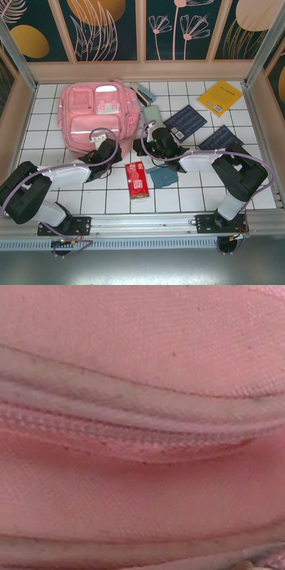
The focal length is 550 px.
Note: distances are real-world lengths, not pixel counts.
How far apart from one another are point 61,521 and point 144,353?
0.03 m

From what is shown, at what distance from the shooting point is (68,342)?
0.09 meters

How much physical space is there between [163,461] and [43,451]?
0.02m

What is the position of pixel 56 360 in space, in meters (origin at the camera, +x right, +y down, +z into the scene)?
(-0.013, -0.010, 0.087)

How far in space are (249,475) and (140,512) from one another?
2.4 centimetres

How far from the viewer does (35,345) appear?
0.09 meters

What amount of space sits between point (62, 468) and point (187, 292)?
3.9 centimetres

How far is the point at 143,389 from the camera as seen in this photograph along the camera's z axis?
0.299ft

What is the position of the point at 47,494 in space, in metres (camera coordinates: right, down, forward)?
(-0.015, 0.011, 0.087)

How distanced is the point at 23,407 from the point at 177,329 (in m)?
0.03

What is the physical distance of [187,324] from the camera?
0.10 m

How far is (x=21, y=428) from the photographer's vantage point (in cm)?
8.7

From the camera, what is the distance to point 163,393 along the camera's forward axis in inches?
3.63

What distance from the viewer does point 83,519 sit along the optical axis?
0.09 meters

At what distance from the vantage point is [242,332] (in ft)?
0.34

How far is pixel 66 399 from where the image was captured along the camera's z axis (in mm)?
87

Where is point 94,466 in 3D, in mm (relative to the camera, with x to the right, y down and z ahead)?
(-8, 7, 91)

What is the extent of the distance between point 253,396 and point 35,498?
0.140ft
